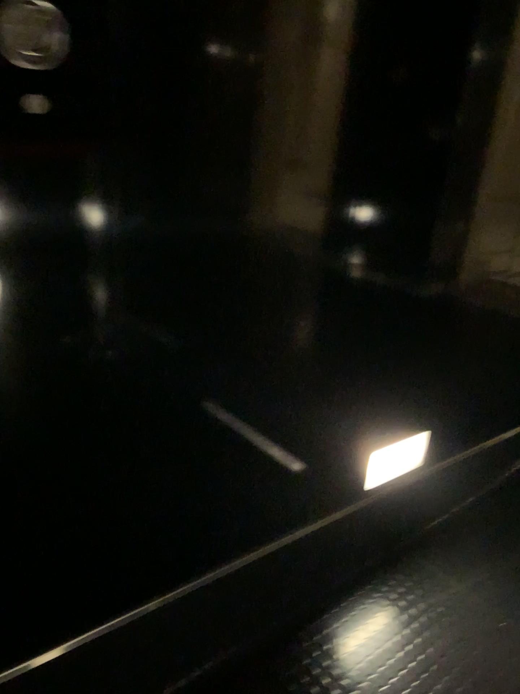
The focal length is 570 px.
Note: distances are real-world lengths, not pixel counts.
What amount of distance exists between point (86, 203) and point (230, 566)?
2.85 feet

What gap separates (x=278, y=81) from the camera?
0.93m

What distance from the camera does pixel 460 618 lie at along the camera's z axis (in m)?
1.50

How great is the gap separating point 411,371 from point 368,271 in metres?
0.40

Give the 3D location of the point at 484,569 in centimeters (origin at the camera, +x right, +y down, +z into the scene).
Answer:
(66, 68, 168)

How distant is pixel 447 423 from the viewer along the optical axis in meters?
1.77

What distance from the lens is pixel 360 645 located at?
140 cm

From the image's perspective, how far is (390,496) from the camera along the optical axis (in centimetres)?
169

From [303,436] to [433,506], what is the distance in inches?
32.5

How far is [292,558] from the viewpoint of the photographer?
1.44 m

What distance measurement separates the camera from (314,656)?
4.46 feet

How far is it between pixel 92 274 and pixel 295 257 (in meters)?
0.41

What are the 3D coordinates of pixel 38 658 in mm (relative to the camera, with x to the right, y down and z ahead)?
(-387, 559, 1003)

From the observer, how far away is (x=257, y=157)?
0.95m

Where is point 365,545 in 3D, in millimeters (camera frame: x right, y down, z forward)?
(310, 596, 1663)

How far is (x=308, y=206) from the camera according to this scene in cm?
106

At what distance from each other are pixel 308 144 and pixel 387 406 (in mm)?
762
